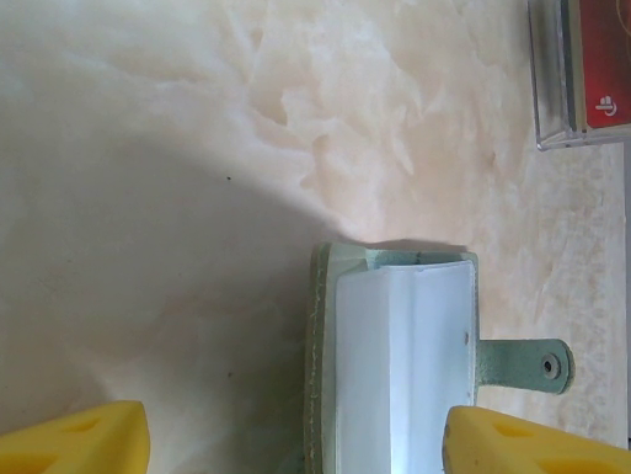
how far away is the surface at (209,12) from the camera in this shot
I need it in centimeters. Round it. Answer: 11 cm
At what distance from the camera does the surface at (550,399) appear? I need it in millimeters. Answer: 326 mm
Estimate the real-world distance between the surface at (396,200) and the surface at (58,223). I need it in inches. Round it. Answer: 5 in
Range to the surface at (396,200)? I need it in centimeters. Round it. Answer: 18 cm
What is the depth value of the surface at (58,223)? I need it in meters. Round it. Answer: 0.09 m
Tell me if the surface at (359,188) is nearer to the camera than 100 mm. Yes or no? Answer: No
